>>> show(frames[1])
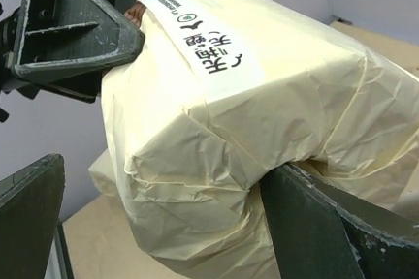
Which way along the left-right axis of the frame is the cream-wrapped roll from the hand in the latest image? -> Right.
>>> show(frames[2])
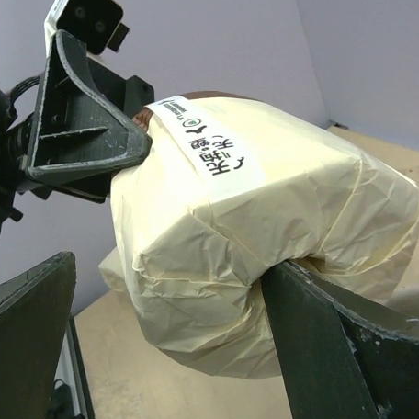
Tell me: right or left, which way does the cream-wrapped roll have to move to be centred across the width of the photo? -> Left.
